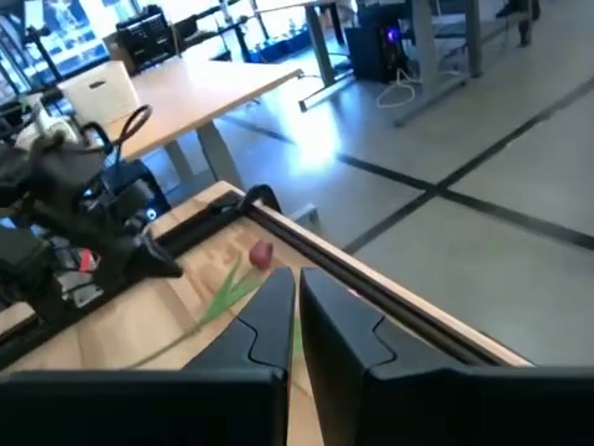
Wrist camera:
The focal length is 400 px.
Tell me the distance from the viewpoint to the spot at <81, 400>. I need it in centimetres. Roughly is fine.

Approximately 3 centimetres.

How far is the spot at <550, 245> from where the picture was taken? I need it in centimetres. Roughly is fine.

Approximately 157 centimetres.

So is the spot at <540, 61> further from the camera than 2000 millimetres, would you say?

Yes.

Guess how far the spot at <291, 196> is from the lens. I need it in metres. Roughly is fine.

Approximately 2.42 metres.

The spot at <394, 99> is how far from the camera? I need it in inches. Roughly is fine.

Approximately 120 inches.

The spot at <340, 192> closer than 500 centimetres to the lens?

Yes.

